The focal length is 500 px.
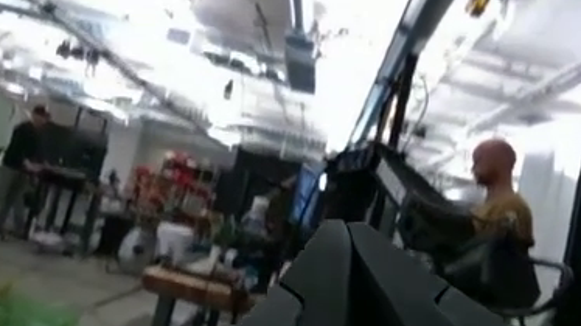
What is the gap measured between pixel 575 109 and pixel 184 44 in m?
4.108

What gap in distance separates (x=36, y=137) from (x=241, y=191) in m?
3.272

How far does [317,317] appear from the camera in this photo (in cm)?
6.5

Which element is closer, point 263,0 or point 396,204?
point 396,204

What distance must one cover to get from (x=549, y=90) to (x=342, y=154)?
441.2 centimetres

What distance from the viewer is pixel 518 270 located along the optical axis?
1.497 feet

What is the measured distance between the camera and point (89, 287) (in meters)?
4.675

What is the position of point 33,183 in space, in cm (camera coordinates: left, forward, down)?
(292.6, 581.1, 23.8)

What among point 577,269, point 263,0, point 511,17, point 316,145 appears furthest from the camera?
point 316,145

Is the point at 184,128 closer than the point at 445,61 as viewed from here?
No

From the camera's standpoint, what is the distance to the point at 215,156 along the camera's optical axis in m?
5.791

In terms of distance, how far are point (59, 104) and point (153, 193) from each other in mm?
1476

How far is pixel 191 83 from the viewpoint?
5.719 m

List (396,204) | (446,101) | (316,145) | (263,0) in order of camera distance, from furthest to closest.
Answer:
(316,145) → (446,101) → (263,0) → (396,204)

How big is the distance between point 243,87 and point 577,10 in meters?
3.439

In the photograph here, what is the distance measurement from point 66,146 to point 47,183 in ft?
1.589

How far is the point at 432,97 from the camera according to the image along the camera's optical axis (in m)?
5.248

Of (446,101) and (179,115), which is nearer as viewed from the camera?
(446,101)

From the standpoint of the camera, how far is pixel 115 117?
5832mm

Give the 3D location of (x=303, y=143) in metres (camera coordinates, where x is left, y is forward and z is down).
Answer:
(-0.154, 5.710, -0.221)

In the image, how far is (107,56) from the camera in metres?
5.761

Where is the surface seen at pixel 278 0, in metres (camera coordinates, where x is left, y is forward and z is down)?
(0.097, 4.327, -1.397)

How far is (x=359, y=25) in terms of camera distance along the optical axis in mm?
4305
